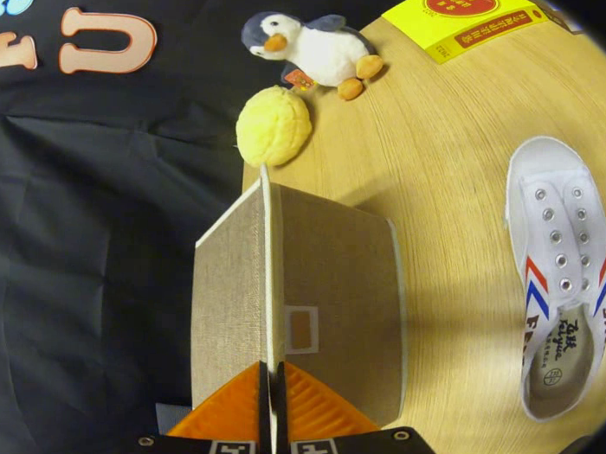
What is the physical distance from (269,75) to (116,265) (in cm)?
88.5

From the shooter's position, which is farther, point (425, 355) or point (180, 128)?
point (180, 128)

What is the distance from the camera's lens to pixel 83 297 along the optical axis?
722 mm

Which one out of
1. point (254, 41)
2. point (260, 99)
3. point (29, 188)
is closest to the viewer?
point (254, 41)

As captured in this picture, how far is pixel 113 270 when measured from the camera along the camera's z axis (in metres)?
0.819

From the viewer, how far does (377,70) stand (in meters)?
0.348

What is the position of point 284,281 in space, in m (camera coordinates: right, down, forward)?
(-0.012, 0.040, 0.178)

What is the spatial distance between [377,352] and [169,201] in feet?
3.217

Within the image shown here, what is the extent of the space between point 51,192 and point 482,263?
1.206 meters

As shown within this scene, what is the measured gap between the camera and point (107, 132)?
0.841 m

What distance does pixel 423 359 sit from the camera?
0.800 ft

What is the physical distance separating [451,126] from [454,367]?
289 millimetres

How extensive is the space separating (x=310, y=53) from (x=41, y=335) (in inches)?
45.77

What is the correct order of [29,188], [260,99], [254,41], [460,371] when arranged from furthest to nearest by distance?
[29,188] > [260,99] > [254,41] > [460,371]

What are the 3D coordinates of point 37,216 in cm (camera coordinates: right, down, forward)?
(-93.2, -7.2, 68.2)

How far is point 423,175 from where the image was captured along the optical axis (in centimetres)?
30.3

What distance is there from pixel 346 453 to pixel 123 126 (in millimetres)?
1188

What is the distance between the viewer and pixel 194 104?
0.867 metres

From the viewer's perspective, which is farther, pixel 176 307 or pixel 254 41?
pixel 176 307

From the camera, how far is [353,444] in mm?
64

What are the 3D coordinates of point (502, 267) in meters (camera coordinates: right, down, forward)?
(0.182, 0.036, 0.208)

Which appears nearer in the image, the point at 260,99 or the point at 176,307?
the point at 260,99

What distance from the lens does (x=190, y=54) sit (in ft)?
2.068
